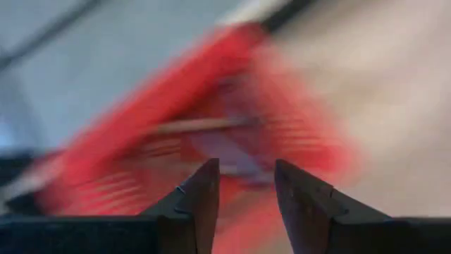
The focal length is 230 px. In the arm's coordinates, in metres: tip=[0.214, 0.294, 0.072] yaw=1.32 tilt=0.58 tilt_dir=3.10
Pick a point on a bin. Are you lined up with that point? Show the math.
Bin: pixel (212, 134)
Where the gripper would land: (253, 172)
Gap right in the picture ≈ -0.033 m
Gap up in the picture ≈ 0.032 m
Picture right, in the arm's axes = (cos(yaw), sin(yaw)) = (cos(1.32), sin(1.32)) = (0.248, 0.969)
Picture up, in the arm's axes = (-sin(yaw), cos(yaw)) = (-0.969, 0.248)
Move = gap right * picture right + gap up * picture up = -0.033 * (0.248, 0.969) + 0.032 * (-0.969, 0.248) = (-0.039, -0.024) m
New position = tip + move = (0.214, 0.294) + (-0.039, -0.024) = (0.175, 0.270) m
Length of the move = sqrt((-0.039)^2 + (-0.024)^2) = 0.046 m
Lined up (within 0.02 m)? 0.046 >= 0.02, so no
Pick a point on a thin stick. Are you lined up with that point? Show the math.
Thin stick: pixel (198, 125)
Where the gripper would land: (253, 172)
Gap right in the picture ≈ -0.044 m
Gap up in the picture ≈ 0.038 m
Picture right, in the arm's axes = (cos(yaw), sin(yaw)) = (cos(1.32), sin(1.32)) = (0.248, 0.969)
Picture up, in the arm's axes = (-sin(yaw), cos(yaw)) = (-0.969, 0.248)
Move = gap right * picture right + gap up * picture up = -0.044 * (0.248, 0.969) + 0.038 * (-0.969, 0.248) = (-0.048, -0.033) m
New position = tip + move = (0.214, 0.294) + (-0.048, -0.033) = (0.166, 0.261) m
Length of the move = sqrt((-0.048)^2 + (-0.033)^2) = 0.058 m
Lined up (within 0.02 m)? 0.058 >= 0.02, so no
